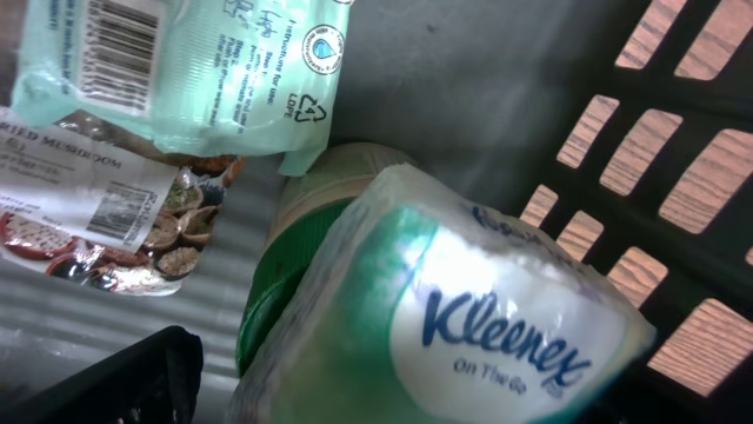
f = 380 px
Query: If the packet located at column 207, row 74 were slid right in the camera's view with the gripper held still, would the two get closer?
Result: yes
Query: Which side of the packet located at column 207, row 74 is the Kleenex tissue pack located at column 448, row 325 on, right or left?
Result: right
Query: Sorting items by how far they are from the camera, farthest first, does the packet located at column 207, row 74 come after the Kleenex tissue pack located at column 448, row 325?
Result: no
